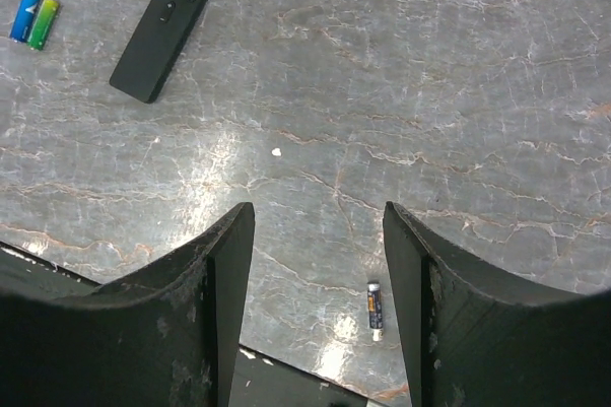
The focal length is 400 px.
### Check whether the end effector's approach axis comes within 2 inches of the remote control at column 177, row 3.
no

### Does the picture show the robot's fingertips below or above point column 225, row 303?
above

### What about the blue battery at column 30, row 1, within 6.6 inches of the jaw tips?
no

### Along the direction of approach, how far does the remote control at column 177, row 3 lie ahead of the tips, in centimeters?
22.0

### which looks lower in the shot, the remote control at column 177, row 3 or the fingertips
the fingertips

